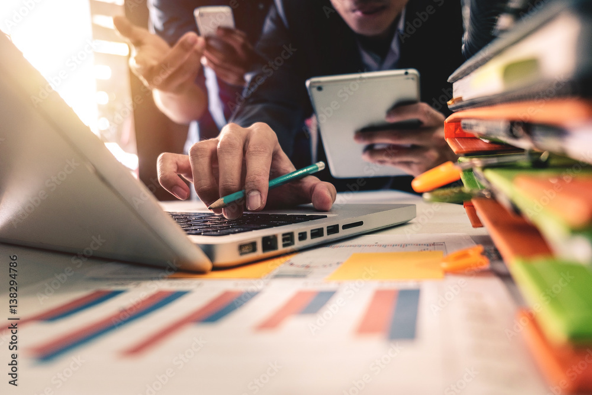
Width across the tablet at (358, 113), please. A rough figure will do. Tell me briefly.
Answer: Somewhere near 16 centimetres.
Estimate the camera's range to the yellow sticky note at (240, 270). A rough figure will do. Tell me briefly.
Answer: The camera is 41 centimetres from the yellow sticky note at (240, 270).
